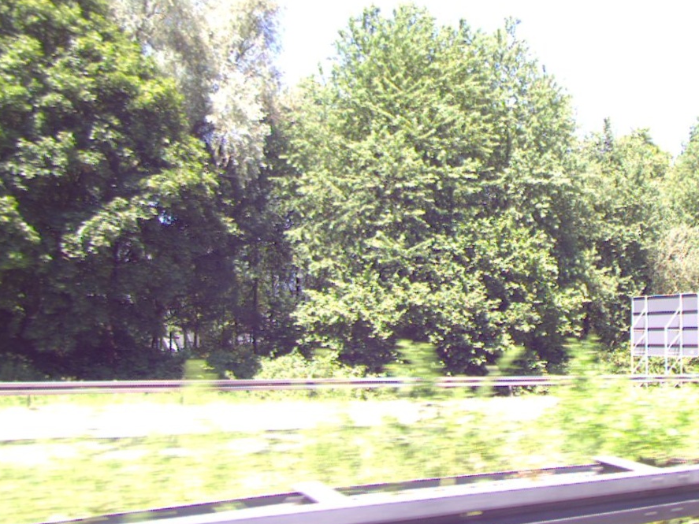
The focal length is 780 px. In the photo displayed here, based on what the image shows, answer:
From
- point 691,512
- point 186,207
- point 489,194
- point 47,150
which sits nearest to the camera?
point 691,512

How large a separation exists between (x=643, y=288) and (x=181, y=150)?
27.7 meters

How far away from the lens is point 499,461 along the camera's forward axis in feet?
17.2

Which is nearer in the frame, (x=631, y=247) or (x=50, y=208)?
(x=50, y=208)

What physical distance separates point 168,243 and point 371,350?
10356mm

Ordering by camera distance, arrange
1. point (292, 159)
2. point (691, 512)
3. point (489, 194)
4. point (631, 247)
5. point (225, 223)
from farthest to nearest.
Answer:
point (631, 247) → point (489, 194) → point (292, 159) → point (225, 223) → point (691, 512)

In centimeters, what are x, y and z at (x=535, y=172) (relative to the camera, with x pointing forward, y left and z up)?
(3758, -904, 411)

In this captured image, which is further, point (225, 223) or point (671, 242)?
point (671, 242)

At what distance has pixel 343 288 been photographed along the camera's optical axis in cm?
3406

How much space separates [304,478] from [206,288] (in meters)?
30.4

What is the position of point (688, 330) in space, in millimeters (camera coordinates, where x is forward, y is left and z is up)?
(33851, -15159, -2947)

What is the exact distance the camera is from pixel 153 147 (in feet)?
92.4

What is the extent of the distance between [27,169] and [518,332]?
2026cm

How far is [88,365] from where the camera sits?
28.9m

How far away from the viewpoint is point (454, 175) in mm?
37089

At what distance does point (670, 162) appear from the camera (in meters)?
49.8

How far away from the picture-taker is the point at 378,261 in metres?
34.4

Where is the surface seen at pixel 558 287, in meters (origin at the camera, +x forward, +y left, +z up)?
(37.28, -10.19, -1.20)

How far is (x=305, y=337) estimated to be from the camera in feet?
106

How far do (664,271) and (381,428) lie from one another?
135 feet

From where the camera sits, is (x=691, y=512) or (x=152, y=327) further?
(x=152, y=327)

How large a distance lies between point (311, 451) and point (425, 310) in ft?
89.2

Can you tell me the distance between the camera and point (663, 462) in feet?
13.8
